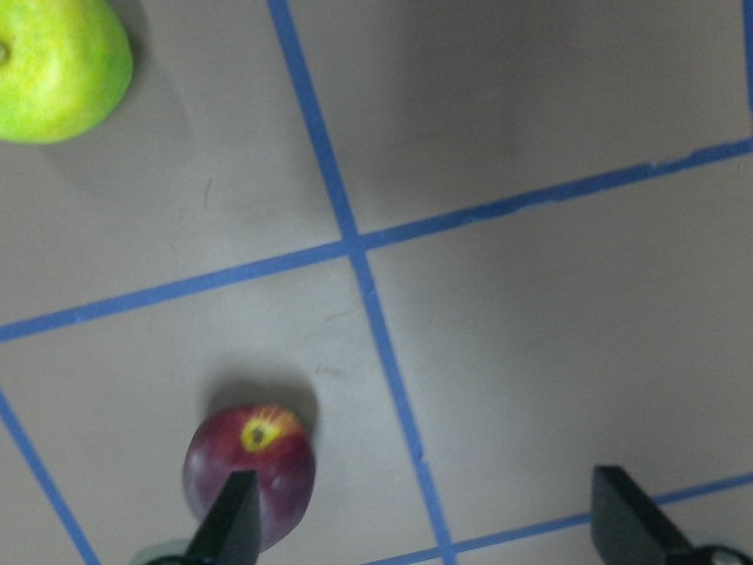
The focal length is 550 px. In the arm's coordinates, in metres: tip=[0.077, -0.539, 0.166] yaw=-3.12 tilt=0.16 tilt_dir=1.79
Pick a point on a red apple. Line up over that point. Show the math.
Red apple: pixel (262, 438)
Spot straight below the gripper: (391, 301)
Gap right in the image ≈ -0.076 m
Gap up in the image ≈ -0.065 m
Image right, in the arm's axes = (cos(yaw), sin(yaw)) = (cos(-3.12), sin(-3.12)) = (-1.000, -0.022)
Image up, in the arm's axes = (-sin(yaw), cos(yaw)) = (0.022, -1.000)
Move = gap right · image right + gap up · image up = -0.076 · (-1.000, -0.022) + (-0.065) · (0.022, -1.000) = (0.075, 0.067) m
Target = tip + move = (0.077, -0.539) + (0.075, 0.067) = (0.152, -0.472) m
Distance to move = √(0.075² + 0.067²) = 0.101 m
Lined up before the move (within 0.02 m)? 0.101 ≥ 0.02, so no
